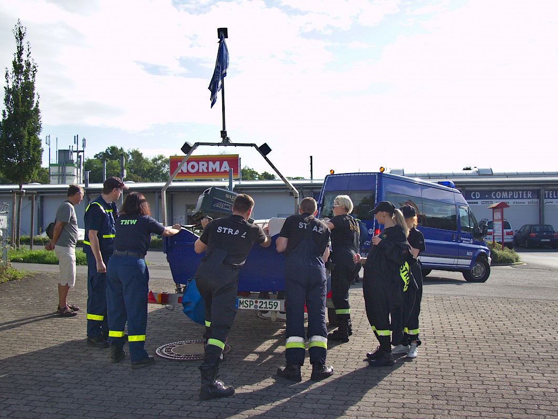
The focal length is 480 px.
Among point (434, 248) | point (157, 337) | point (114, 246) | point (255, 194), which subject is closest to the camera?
point (114, 246)

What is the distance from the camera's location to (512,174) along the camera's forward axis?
3487 centimetres

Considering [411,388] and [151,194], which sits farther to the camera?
[151,194]

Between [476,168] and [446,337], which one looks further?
[476,168]

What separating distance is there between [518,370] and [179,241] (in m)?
4.14

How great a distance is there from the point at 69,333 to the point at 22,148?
348 inches

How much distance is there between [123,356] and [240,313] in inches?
112

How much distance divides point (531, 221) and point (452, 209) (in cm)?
2195

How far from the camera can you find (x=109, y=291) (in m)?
5.25

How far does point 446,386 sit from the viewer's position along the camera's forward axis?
4678mm

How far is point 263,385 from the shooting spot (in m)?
4.65

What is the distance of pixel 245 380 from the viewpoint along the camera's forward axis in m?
4.78

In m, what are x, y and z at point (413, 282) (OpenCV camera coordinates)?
(1.60, 0.87, 5.67)

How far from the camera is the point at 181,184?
3138cm

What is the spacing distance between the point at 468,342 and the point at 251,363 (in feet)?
9.65

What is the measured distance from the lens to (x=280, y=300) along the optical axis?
19.1 feet

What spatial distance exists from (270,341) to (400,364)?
174 cm

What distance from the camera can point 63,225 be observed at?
7.13 m

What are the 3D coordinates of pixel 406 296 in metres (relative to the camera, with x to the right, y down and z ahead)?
(1.51, 1.03, 5.63)

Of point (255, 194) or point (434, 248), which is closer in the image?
point (434, 248)

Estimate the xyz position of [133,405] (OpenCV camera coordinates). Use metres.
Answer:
(-1.26, 1.69, 4.15)

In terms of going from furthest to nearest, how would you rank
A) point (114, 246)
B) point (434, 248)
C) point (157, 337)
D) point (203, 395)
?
point (434, 248) > point (157, 337) > point (114, 246) > point (203, 395)

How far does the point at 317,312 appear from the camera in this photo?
5.00 meters
